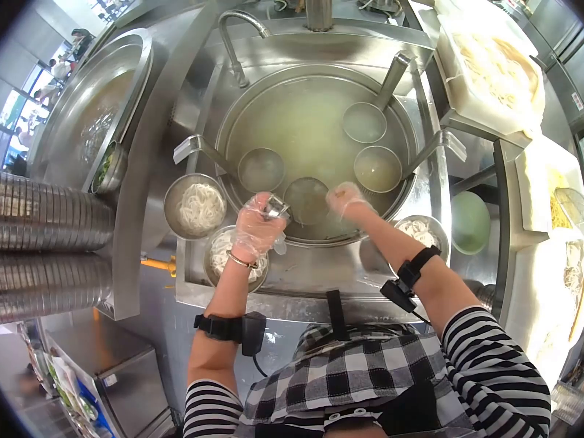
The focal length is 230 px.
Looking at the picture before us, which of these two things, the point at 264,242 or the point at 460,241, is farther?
the point at 460,241

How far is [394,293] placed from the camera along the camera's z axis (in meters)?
0.330

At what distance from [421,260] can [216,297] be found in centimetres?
31.0

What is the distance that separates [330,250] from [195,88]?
3.357 ft

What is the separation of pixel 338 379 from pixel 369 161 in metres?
0.532

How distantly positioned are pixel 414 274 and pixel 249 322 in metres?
0.254

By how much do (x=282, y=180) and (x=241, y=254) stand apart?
316 mm

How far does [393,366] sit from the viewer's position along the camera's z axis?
0.195m

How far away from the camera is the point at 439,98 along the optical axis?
51.0 cm

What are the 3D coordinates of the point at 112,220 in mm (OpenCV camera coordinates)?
(-497, 3, 475)

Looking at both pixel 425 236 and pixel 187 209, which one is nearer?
pixel 425 236

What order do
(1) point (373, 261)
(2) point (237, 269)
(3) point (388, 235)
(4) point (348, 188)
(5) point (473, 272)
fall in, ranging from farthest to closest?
(5) point (473, 272), (1) point (373, 261), (4) point (348, 188), (3) point (388, 235), (2) point (237, 269)

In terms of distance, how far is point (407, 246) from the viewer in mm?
317

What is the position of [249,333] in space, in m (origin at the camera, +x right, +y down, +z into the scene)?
(-0.065, 0.170, 0.299)

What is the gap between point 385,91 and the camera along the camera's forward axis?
0.465 meters

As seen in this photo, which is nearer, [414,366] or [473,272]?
[414,366]

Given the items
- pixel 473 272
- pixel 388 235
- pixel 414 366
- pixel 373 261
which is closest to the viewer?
pixel 414 366

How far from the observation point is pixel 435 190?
0.487 m

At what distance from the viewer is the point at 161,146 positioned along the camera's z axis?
2.260 ft

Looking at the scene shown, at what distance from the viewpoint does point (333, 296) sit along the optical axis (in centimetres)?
47.2

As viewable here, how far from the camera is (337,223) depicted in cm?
44.3

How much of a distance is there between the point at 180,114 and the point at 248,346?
3.107ft

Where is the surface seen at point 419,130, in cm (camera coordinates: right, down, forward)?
(35.5, -25.0, 52.4)
